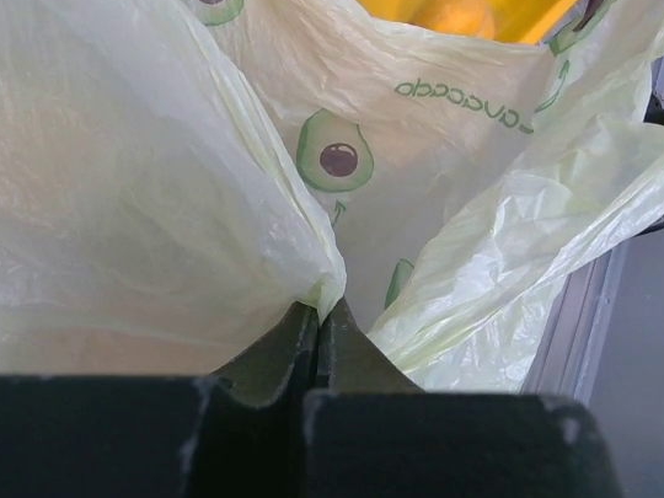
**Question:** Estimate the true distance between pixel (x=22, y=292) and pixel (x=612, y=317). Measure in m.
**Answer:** 0.509 m

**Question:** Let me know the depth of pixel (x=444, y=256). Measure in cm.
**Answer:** 15.9 cm

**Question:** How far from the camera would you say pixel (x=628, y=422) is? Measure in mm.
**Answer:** 482 mm

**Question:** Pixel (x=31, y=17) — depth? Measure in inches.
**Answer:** 8.3 in

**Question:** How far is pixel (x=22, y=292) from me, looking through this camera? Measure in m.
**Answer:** 0.222 m

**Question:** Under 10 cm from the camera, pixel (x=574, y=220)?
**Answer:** nope

